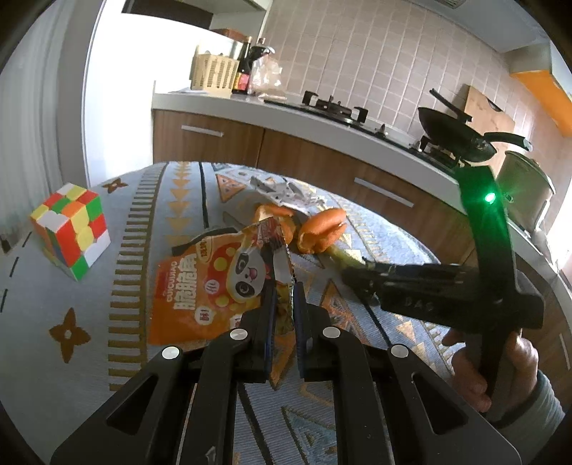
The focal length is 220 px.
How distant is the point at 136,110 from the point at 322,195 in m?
0.579

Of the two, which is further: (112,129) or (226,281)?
(112,129)

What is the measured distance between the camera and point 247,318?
0.089 metres

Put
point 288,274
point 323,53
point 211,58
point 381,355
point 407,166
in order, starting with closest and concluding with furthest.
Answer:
1. point 381,355
2. point 288,274
3. point 407,166
4. point 211,58
5. point 323,53

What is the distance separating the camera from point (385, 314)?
187 mm

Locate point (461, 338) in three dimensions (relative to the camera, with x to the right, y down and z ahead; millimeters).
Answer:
(135, 79, 114)

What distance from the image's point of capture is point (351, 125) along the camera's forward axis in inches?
17.79

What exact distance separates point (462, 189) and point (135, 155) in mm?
743

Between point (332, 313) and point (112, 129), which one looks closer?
point (332, 313)

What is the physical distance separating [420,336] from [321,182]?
376 mm

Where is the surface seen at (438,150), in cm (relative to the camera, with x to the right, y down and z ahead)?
(51.5, -29.0, 56.6)

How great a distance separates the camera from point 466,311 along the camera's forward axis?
85 mm

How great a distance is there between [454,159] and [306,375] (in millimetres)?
788

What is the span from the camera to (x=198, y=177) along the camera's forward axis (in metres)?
0.281

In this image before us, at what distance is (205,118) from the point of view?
475 mm

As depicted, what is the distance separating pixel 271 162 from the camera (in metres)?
0.490

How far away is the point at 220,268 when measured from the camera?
0.144m

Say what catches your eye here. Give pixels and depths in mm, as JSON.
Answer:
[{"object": "worktop", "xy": [143, 222], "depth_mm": 191}, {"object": "orange snack bag", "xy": [200, 286], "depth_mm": 142}]
